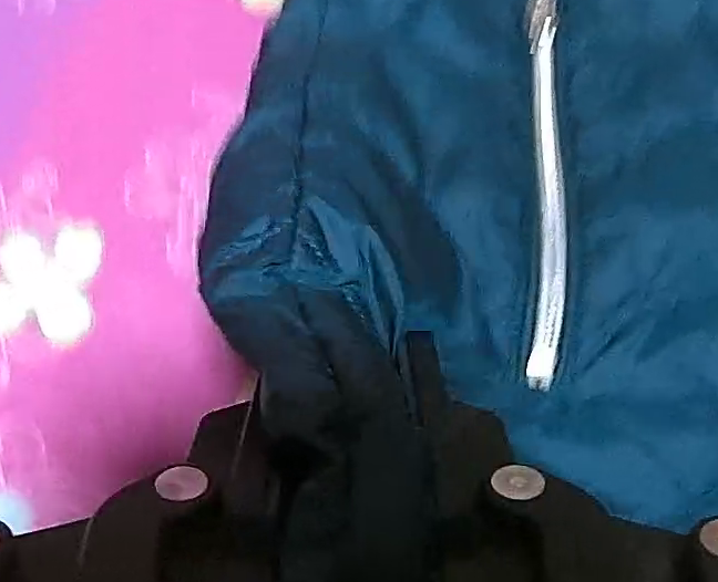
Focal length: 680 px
Quick one: depth of the surface at (21, 416)? I need it in cm.
15.8 centimeters
From this vantage point, how far off is the surface at (673, 21)? I need it in cm.
21.7 centimeters
Find the real distance, not the image one, between the surface at (348, 58) and the surface at (190, 492). I need it in cm.
13.6 centimeters
